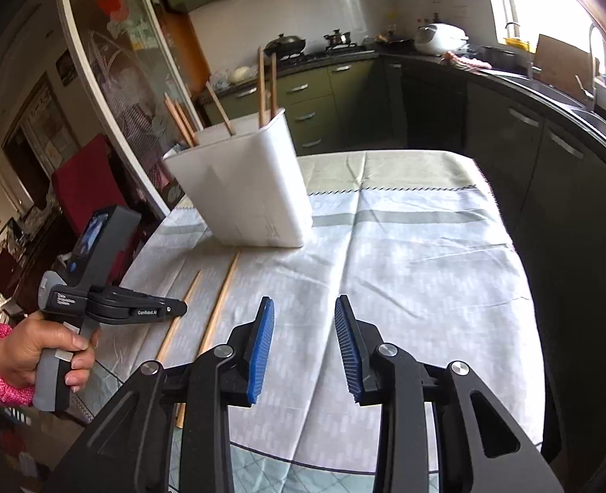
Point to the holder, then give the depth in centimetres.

(244, 190), 25.0cm

